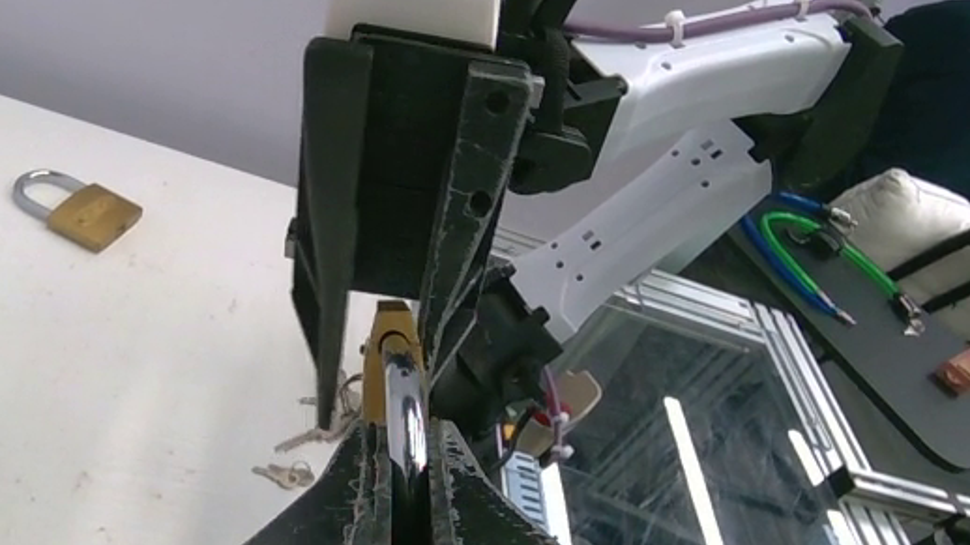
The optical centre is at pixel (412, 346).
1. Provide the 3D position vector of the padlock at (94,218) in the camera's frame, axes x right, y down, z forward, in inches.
(-10.9, -4.4, 25.0)
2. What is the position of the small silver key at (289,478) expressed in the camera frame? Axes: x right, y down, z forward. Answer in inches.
(-3.6, 3.9, 21.7)
